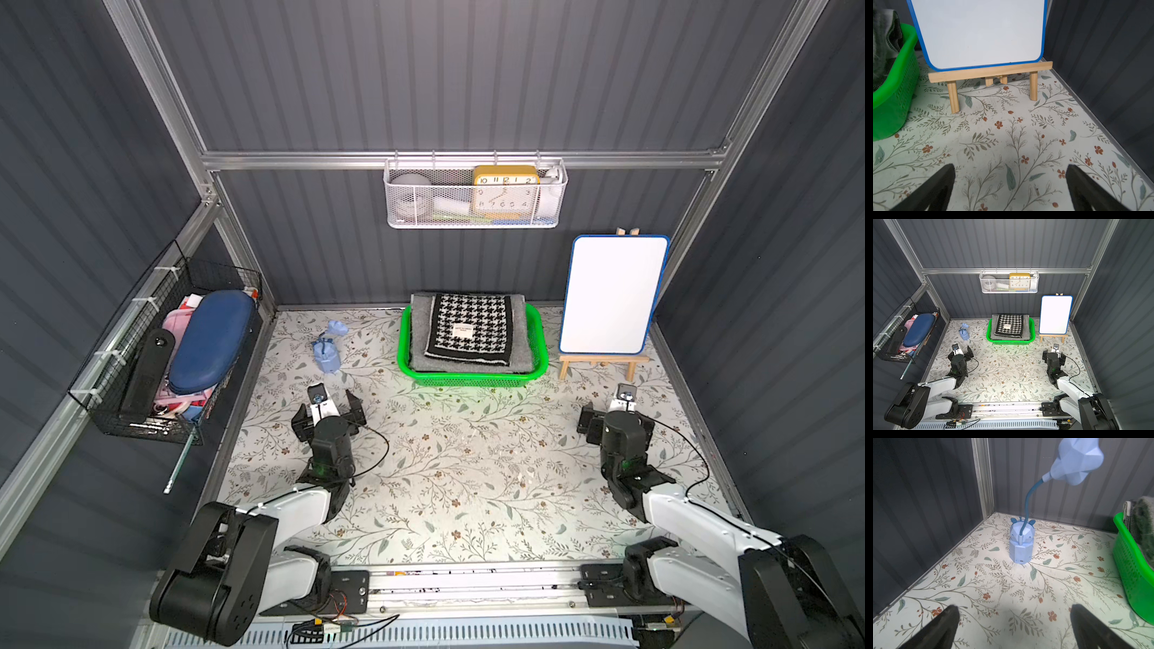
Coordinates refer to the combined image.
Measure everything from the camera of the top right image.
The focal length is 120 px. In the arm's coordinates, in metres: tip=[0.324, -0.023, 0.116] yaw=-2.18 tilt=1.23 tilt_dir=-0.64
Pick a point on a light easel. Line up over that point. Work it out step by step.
Light easel: at (991, 71)
Spot straight below the gripper: (1006, 195)
Gap right in the image ≈ -0.039 m
Gap up in the image ≈ 0.156 m
Image right, in the arm's axes = (cos(yaw), sin(yaw)) = (cos(-2.18), sin(-2.18)) = (-0.572, -0.820)
Image up, in the arm's axes = (-sin(yaw), cos(yaw)) = (0.820, -0.572)
Move = gap right × image right + gap up × image up = -0.039 × (-0.572, -0.820) + 0.156 × (0.820, -0.572) = (0.150, -0.057) m
New position = tip + move = (0.324, -0.023) + (0.150, -0.057) = (0.474, -0.080) m
Length of the move = √(0.150² + (-0.057)²) = 0.160 m
Lined up before the move (within 0.02 m)? 0.160 ≥ 0.02, so no
